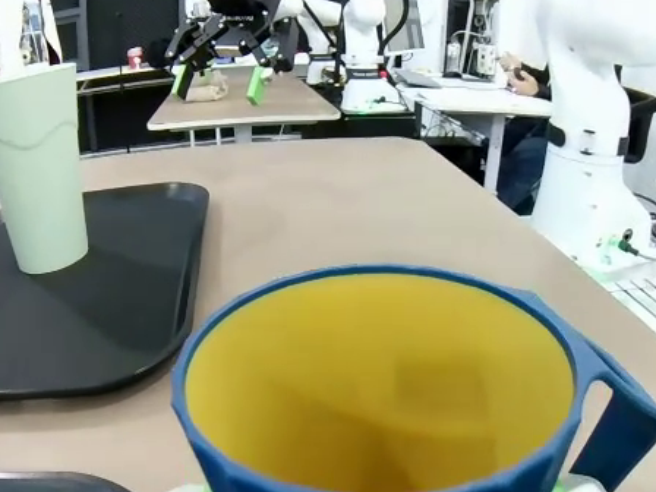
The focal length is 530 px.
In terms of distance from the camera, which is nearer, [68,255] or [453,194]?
[68,255]

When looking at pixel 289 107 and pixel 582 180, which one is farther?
pixel 289 107

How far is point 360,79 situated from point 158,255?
1405 millimetres

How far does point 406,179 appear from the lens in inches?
23.76

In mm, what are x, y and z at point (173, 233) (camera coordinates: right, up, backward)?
(-135, 12, -450)

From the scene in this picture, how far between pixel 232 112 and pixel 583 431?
5.015 ft

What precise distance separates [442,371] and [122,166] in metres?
0.660

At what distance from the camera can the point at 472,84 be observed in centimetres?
227.9

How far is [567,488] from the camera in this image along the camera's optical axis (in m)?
0.094

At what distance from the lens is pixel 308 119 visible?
1555 mm

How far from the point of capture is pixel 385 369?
131 millimetres

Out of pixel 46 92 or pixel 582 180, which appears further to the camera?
pixel 582 180

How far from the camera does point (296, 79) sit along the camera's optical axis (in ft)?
7.778

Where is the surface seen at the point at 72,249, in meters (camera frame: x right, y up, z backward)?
(-0.210, 0.000, -0.402)

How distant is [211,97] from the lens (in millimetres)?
1818

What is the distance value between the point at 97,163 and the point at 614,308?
0.683 metres

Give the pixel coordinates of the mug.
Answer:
(401, 431)

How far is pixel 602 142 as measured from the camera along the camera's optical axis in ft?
2.037
